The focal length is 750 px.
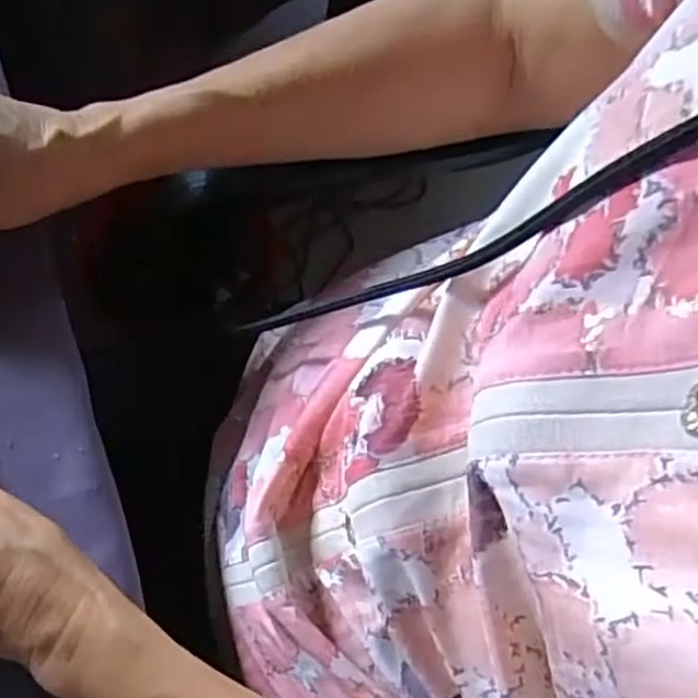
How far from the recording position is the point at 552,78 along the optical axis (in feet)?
1.239

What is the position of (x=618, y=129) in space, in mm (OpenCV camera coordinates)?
(69, -58, 239)

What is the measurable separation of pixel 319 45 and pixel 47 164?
141 millimetres

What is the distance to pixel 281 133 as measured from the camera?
0.379 m

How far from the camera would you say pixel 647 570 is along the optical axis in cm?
19.7

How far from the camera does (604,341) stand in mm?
223

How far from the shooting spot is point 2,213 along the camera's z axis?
335 mm

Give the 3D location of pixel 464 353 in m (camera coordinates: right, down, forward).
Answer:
(0.037, 0.004, 0.285)

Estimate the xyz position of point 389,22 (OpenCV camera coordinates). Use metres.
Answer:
(0.012, -0.147, 0.382)

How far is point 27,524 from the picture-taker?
274 millimetres

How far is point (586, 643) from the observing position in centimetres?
20.4

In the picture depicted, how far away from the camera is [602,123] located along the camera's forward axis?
0.249 m

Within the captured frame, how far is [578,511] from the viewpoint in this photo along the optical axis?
0.702 feet
